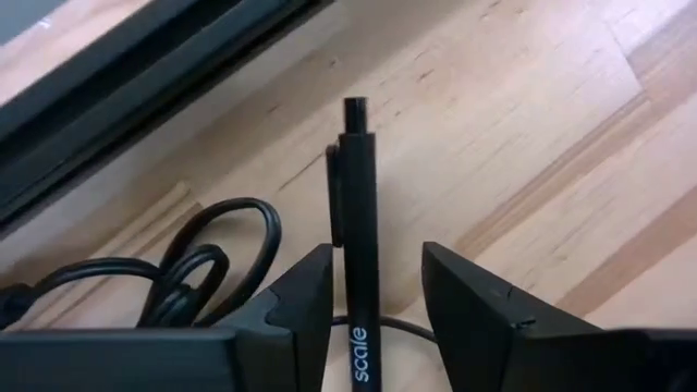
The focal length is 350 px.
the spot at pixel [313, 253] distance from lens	9.6 centimeters
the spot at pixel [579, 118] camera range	11.7 centimeters
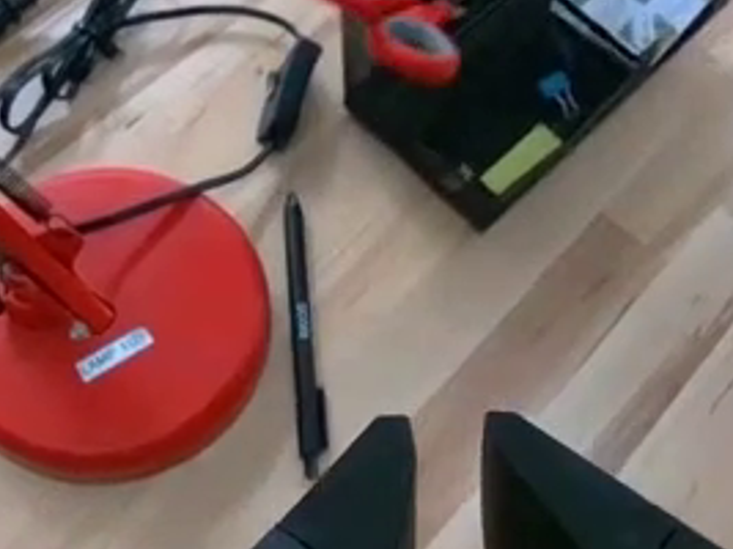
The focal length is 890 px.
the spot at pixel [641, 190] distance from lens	48.1 centimeters
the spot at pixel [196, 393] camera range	38.4 centimeters
